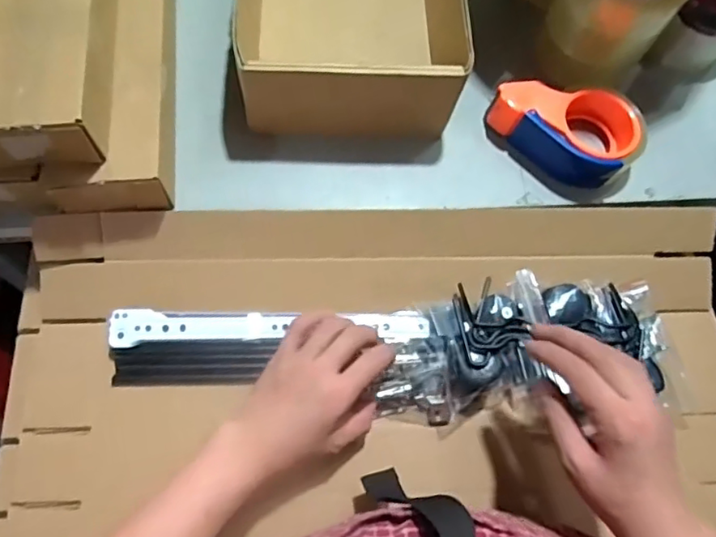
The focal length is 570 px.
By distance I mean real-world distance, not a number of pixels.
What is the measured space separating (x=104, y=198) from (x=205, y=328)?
0.491ft

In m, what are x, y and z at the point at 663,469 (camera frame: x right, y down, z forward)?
(0.195, 0.128, 0.389)

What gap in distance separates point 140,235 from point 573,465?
1.354ft

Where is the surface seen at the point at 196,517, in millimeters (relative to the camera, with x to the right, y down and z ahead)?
(-108, 164, 387)

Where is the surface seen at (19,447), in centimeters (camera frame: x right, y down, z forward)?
(-30.3, 15.9, 50.5)

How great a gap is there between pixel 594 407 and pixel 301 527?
27.1 cm

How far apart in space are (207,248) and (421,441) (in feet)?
0.89

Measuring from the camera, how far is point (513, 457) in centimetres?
54.4

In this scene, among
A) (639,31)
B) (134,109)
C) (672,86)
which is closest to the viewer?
(134,109)

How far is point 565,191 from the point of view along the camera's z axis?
1.926 feet

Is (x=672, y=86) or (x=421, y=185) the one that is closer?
(x=421, y=185)

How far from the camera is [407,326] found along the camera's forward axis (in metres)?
0.55

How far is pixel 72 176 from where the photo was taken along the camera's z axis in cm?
47.0

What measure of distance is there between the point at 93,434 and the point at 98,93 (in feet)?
1.00

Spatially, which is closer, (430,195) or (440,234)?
(430,195)

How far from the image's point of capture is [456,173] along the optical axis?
589 millimetres

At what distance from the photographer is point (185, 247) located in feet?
1.80

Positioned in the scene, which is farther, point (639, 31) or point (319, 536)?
point (639, 31)

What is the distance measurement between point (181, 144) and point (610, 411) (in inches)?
17.44

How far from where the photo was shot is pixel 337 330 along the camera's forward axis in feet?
1.64

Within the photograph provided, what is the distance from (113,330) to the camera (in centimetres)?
52.3

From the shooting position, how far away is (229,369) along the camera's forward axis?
53.6cm

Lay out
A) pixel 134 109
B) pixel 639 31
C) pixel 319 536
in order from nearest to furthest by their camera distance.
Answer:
pixel 319 536
pixel 134 109
pixel 639 31
